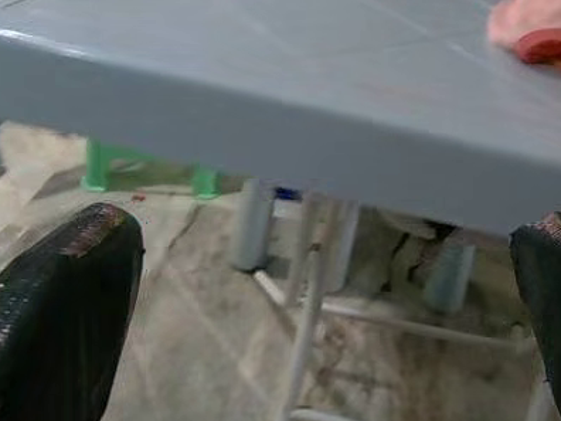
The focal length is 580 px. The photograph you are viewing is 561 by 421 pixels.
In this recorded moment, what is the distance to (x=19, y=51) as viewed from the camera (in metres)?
0.251

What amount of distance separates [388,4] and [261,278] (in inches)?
33.14

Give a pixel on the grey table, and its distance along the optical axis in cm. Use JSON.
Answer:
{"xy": [296, 60], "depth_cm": 28.5}

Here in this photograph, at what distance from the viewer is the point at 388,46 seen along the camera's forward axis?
330mm

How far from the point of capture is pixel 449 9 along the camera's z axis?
1.418ft

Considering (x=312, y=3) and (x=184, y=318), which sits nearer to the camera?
(x=312, y=3)

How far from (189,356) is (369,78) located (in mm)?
848

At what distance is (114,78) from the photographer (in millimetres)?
249

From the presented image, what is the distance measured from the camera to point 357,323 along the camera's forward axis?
117.0 cm

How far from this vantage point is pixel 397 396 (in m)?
1.040

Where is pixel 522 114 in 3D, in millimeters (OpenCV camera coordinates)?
(113, -45, 269)

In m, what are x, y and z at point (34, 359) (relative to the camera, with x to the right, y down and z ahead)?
(-0.027, 0.017, 0.064)

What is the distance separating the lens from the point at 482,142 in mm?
238

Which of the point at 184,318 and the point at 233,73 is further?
the point at 184,318

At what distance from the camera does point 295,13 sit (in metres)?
0.359

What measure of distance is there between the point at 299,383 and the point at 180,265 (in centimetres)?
49.8

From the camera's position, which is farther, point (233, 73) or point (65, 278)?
point (233, 73)

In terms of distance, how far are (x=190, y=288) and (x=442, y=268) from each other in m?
0.513
